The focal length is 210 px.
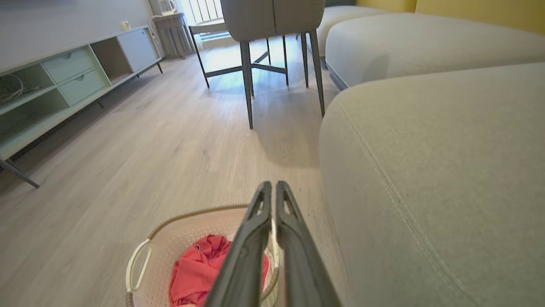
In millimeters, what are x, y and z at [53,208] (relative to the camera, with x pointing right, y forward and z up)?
(-930, 858, -246)

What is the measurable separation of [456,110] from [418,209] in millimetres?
193

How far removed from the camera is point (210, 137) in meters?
1.113

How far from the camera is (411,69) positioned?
1.961ft

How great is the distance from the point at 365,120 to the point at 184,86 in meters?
1.944

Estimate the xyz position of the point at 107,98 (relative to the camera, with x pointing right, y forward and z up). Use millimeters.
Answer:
(-1685, 2116, 542)

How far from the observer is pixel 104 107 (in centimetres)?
186.5

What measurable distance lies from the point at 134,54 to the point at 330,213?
2.335m

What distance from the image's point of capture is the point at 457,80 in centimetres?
38.4

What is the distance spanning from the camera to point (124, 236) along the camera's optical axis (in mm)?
675

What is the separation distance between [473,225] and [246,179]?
676 mm

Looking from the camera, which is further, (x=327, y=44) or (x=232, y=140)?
(x=327, y=44)

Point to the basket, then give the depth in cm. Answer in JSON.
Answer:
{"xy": [178, 238], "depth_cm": 52.1}

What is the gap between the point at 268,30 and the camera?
875 mm

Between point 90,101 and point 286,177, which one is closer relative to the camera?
point 286,177

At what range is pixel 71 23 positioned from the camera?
64.59 inches

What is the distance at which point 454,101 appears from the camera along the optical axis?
331mm

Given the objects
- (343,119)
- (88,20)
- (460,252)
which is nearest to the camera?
(460,252)
